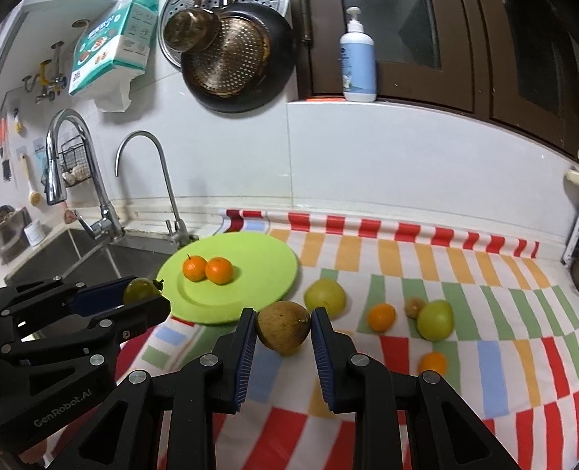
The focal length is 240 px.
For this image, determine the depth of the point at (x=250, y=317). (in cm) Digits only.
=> 10.9
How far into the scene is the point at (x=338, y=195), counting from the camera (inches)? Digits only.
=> 17.6
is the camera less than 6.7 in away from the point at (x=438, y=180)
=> Nope
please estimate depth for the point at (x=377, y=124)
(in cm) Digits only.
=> 36.1
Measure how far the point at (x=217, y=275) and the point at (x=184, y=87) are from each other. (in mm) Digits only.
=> 393
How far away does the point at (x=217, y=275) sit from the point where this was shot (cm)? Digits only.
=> 32.8
